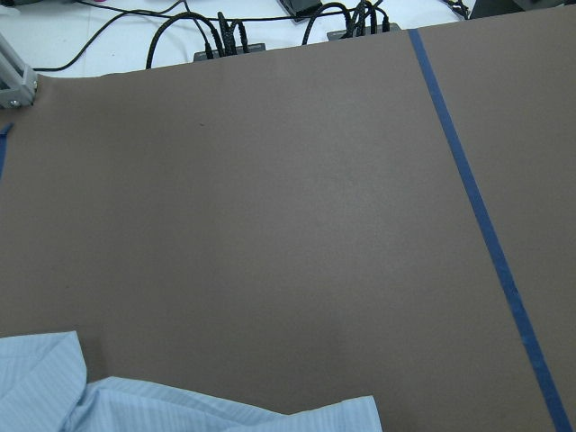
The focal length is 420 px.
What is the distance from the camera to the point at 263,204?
0.34 m

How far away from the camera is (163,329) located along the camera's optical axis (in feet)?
0.98

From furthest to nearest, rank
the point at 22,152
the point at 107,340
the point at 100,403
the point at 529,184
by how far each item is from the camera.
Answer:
the point at 22,152
the point at 529,184
the point at 107,340
the point at 100,403

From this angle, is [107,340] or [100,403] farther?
[107,340]

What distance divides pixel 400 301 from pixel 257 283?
0.10 metres

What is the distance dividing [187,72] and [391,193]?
0.757 ft

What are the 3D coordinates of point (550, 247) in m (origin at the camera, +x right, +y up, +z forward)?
(0.196, -0.024, 0.311)

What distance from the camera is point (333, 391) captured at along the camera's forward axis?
276mm

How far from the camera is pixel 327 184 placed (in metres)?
0.34

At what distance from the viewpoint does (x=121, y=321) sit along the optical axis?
0.30 m

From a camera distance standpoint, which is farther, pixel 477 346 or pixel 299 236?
pixel 299 236

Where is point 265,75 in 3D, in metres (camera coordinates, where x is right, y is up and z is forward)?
(-0.022, 0.135, 0.401)

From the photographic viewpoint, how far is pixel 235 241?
0.33 metres

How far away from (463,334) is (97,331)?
260 millimetres

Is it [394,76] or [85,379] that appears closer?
[85,379]

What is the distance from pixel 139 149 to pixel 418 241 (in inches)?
9.88

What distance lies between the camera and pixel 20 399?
0.932 ft

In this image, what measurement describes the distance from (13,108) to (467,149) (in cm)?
41.8

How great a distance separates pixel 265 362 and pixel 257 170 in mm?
155

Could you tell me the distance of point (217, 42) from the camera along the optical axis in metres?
0.50

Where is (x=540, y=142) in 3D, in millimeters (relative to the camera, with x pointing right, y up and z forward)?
(213, 61, 352)

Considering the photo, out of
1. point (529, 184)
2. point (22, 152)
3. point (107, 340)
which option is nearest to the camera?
point (107, 340)

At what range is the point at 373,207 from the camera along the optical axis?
33.3cm
